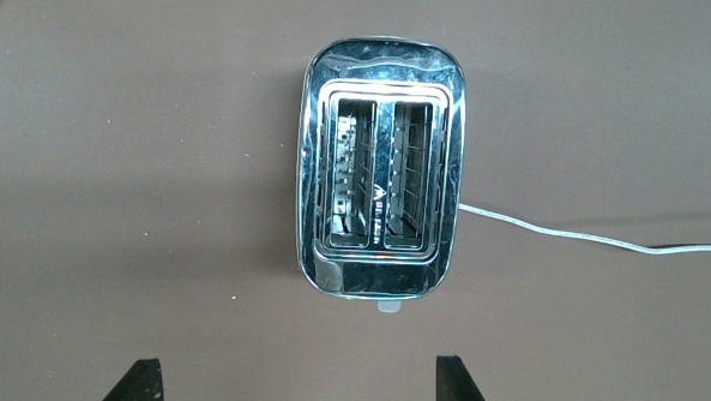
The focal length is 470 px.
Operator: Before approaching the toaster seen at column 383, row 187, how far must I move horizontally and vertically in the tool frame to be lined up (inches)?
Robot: Aligning the claw with the toaster seen at column 383, row 187 in the tool frame takes 2.5 inches right and 1.4 inches up.
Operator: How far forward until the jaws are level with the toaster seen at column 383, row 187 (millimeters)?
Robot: Approx. 284 millimeters.
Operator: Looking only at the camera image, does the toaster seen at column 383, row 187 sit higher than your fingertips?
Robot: Yes.
